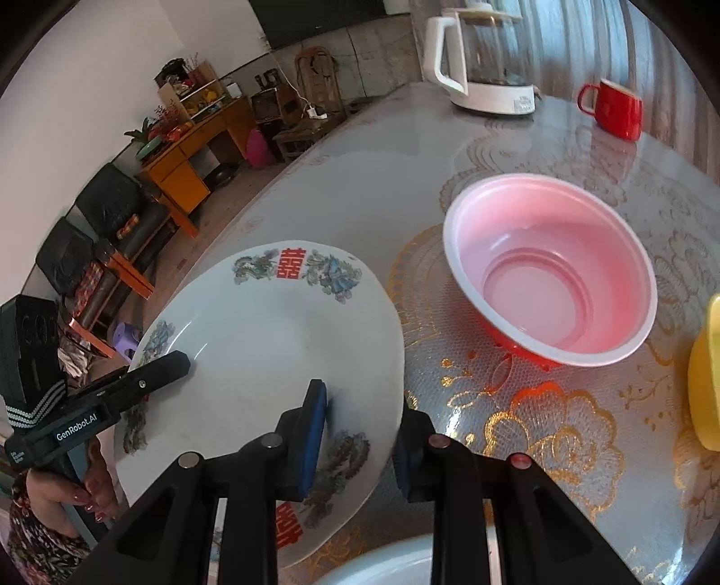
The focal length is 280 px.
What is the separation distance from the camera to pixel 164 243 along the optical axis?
84.05 inches

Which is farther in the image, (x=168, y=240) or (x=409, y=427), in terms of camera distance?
(x=168, y=240)

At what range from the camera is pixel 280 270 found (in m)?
0.170

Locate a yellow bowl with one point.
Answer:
(706,382)

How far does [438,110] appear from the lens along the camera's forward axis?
32.0cm

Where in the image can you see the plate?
[270, 342]

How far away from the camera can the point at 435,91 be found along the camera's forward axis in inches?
14.86

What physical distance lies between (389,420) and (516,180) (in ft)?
0.471

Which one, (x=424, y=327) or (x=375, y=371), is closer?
(x=375, y=371)

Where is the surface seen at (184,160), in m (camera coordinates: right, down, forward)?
(-1.468, -1.337, 1.795)

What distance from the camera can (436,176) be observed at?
22.8cm

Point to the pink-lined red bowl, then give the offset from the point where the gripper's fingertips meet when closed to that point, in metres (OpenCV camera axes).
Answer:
(549,270), offset (0.127, -0.065, 0.018)

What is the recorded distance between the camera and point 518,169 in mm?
208

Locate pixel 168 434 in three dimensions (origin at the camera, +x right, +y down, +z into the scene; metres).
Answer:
(-0.120, 0.077, 0.137)

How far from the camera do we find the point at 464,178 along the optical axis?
21.7cm

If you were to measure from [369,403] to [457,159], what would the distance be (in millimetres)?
254

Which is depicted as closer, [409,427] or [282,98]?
[409,427]

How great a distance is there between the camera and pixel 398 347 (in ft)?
0.366

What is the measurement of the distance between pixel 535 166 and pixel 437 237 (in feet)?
0.510

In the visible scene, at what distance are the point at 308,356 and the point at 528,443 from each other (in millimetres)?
127
